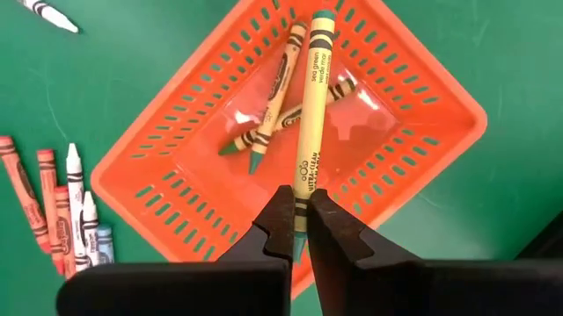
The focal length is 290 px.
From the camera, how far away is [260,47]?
6.18 inches

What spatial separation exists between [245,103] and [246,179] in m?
0.049

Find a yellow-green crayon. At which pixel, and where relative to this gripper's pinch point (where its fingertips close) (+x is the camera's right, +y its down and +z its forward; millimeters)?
(310, 114), offset (0, -33, -7)

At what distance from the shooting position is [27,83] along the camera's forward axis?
191mm

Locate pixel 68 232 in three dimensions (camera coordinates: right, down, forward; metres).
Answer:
(-0.149, 0.054, 0.199)

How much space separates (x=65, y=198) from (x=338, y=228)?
8.06 inches

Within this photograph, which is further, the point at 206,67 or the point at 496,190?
the point at 496,190

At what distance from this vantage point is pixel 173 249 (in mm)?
144

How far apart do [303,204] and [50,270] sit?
224 millimetres

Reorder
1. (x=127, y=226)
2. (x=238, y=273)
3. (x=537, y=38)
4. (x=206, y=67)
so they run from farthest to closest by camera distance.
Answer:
(x=127, y=226), (x=537, y=38), (x=206, y=67), (x=238, y=273)

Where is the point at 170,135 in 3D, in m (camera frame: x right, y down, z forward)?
(-0.060, -0.011, 0.157)

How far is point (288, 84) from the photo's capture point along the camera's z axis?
0.167 meters

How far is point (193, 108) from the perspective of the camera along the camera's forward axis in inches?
6.10

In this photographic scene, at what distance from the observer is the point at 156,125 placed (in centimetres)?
13.8

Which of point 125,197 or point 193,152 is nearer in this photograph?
point 125,197

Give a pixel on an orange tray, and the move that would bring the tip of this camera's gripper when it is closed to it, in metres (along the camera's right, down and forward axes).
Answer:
[132, 180], offset (-0.088, -0.006, 0.041)

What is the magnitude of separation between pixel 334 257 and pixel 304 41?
5.34 inches

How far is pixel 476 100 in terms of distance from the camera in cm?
17.1

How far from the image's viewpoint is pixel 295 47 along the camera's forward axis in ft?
0.538
